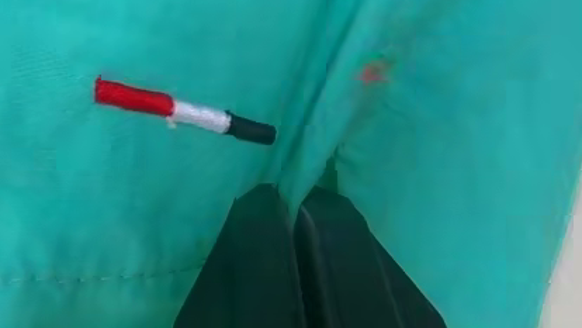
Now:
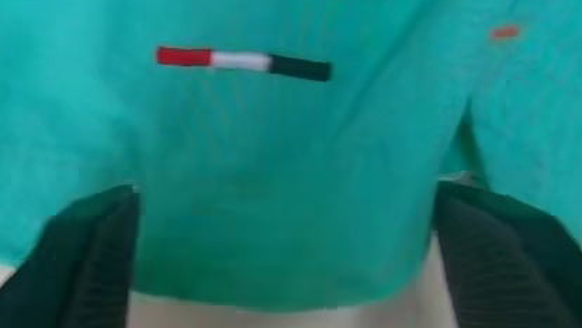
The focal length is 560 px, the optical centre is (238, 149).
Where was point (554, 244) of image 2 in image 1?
on the gripper
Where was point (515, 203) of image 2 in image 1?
on the gripper
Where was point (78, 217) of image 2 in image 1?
on the gripper
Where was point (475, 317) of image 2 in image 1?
on the gripper
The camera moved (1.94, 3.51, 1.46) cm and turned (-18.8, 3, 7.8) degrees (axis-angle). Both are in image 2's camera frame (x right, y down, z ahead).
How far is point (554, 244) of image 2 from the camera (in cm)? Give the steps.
In image 1: it moves with the camera, so can't triangulate
Depth by eye ≈ 7.3 cm
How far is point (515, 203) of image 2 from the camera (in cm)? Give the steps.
In image 1: it moves with the camera, so can't triangulate
Depth by eye ≈ 8.5 cm
